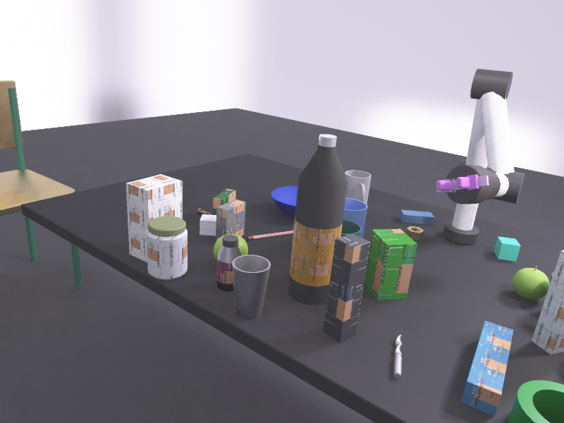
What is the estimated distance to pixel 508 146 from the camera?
979 mm

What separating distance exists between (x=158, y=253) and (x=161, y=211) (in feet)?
0.353

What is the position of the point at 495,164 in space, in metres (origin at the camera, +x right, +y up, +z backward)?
(0.456, 0.100, -0.980)

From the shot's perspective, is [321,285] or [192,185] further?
[192,185]

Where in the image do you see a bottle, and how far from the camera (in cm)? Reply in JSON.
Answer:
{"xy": [317, 223], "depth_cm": 80.2}

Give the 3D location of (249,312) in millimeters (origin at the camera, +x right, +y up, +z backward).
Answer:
(-56, -175, -795)

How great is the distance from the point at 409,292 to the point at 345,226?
0.190m

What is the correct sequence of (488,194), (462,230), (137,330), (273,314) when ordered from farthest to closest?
(137,330), (462,230), (488,194), (273,314)

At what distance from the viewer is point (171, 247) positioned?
0.876m

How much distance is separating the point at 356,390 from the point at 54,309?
1612 millimetres

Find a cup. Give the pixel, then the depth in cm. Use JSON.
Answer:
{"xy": [249, 285], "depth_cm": 76.9}

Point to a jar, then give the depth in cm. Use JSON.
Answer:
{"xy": [167, 247], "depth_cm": 87.4}

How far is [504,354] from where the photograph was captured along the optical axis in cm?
70.2

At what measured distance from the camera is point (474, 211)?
3.806 feet

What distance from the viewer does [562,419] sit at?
629 millimetres

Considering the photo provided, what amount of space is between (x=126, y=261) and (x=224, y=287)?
233mm

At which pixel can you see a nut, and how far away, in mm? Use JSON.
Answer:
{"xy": [414, 233], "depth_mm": 1179}

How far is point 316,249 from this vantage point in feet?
2.689

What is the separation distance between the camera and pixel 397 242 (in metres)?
0.864

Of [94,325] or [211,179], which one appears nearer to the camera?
[211,179]

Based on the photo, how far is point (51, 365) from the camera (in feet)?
5.186
